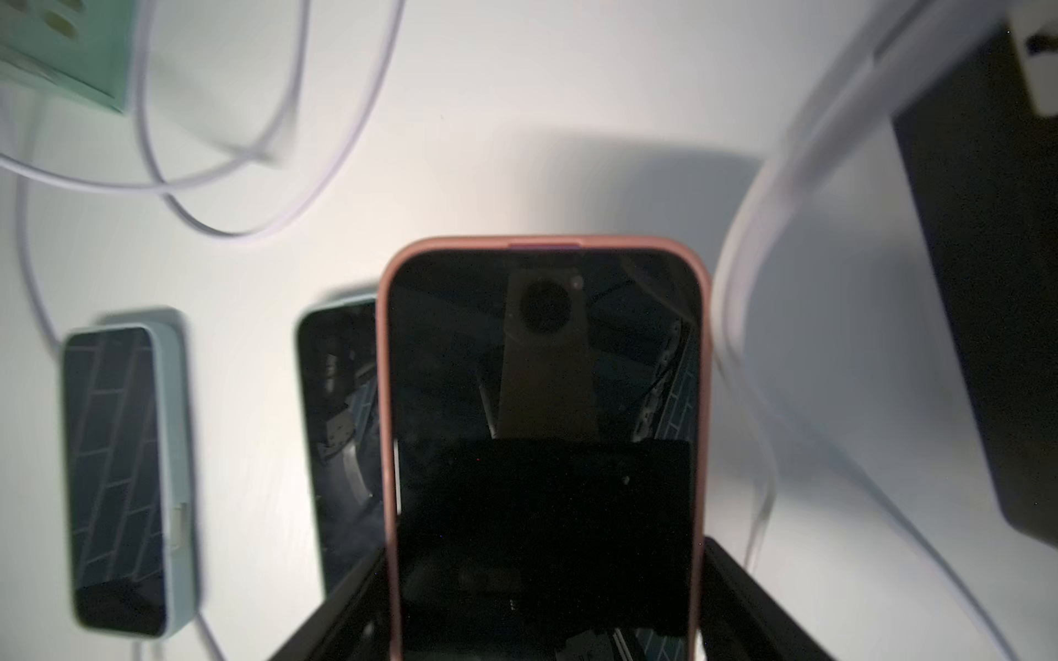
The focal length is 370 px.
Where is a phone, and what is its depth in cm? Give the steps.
Position in the image: (563, 588)
Edges: (382, 450), (705, 447)
Size in the image = sqrt((705 - 382)^2 + (450 - 447)^2) = 323 px
Physical size: about 7.1 cm
Depth = focal length * physical size / size in the image = 370 * 7.1 / 323 = 8.1 cm
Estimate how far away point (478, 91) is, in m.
0.155
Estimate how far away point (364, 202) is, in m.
0.168
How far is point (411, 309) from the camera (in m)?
0.081
